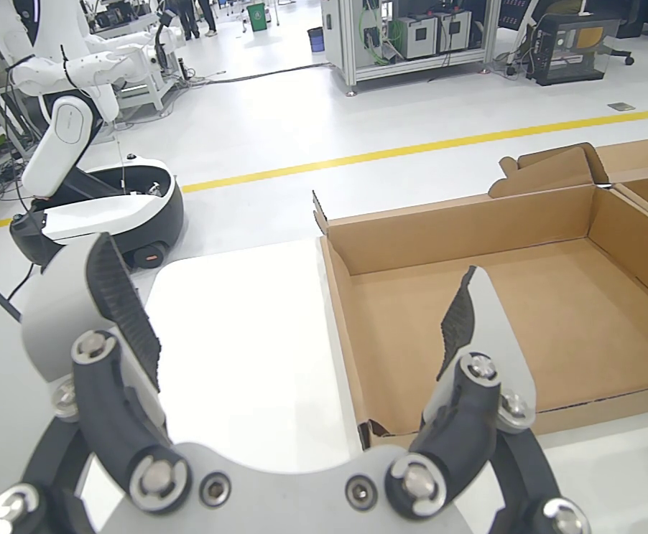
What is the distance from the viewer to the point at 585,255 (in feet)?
1.332

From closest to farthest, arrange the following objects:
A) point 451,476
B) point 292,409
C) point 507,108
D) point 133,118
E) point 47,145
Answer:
point 451,476 → point 292,409 → point 47,145 → point 507,108 → point 133,118

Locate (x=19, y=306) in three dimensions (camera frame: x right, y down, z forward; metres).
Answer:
(-1.431, 0.190, 1.442)

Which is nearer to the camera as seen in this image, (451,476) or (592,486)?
(451,476)

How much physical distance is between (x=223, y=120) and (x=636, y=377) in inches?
120.64

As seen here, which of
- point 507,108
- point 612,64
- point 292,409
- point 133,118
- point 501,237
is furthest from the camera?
point 133,118

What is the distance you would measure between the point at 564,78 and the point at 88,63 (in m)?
3.121

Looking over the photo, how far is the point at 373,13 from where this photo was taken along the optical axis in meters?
2.628

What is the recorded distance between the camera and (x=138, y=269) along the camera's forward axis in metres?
1.489

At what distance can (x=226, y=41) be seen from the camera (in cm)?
500.8

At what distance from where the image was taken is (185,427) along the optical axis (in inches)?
12.13

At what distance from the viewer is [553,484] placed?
0.074 metres

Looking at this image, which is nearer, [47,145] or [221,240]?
[47,145]

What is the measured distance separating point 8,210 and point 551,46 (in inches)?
159.84

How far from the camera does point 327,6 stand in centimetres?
276.6

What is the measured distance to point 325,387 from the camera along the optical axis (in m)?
0.336

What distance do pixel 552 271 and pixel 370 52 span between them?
3.019m

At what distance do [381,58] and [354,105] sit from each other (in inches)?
22.16

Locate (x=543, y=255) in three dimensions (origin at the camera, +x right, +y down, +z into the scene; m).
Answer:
(0.251, -0.014, 0.413)

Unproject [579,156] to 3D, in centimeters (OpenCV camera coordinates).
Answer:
(30.6, -13.3, 42.3)

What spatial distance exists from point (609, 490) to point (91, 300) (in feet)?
1.111

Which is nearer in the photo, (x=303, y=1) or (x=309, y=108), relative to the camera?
(x=309, y=108)

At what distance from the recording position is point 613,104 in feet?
7.353
